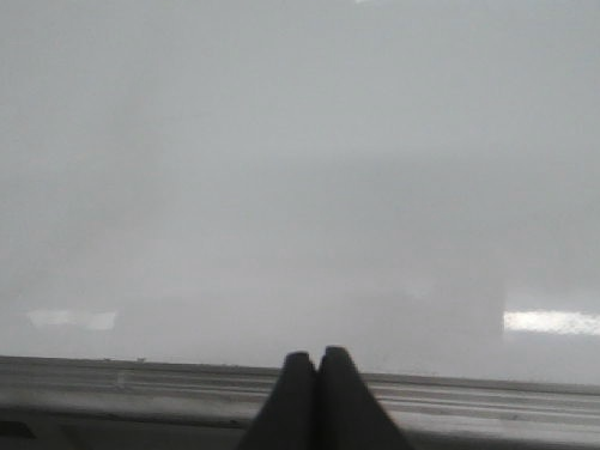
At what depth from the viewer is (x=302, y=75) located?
205mm

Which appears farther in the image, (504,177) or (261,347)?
(261,347)

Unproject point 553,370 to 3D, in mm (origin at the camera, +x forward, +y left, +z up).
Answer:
(178, -78, -45)

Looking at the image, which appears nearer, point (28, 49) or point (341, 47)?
point (341, 47)

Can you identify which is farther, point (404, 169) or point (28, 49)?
point (28, 49)

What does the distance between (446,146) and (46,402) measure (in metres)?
0.172

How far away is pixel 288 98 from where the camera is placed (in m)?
0.206

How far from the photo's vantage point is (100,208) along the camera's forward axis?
0.741ft

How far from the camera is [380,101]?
197mm

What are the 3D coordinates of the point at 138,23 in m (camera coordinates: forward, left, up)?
(0.225, 0.060, 0.075)

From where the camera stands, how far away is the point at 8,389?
227mm

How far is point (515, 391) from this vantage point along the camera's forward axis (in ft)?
0.592

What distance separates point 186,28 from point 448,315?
13.9cm

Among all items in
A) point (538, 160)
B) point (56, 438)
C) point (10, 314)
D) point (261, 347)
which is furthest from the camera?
point (56, 438)

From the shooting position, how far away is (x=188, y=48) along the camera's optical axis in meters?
0.218

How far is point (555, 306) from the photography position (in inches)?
7.06

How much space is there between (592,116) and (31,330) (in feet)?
0.700

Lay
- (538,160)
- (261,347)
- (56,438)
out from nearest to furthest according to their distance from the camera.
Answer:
(538,160)
(261,347)
(56,438)

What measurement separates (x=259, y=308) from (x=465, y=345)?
7.1cm

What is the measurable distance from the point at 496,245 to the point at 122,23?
0.522 ft

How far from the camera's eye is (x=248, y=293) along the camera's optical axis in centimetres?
20.7

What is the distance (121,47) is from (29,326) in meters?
0.113

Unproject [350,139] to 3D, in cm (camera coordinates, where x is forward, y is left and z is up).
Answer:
(19.9, -1.7, 2.9)
